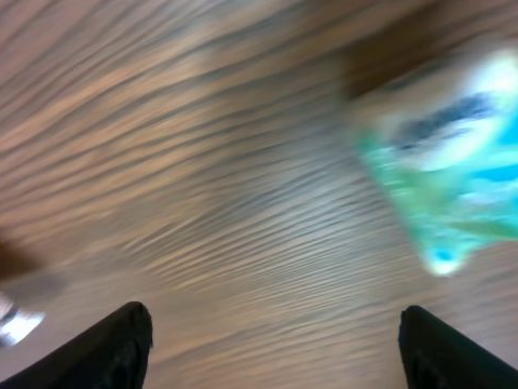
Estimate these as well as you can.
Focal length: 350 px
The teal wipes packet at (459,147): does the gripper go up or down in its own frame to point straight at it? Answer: Up.
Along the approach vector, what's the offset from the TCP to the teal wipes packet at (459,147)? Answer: 30 millimetres forward.
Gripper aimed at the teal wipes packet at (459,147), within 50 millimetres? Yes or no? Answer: no
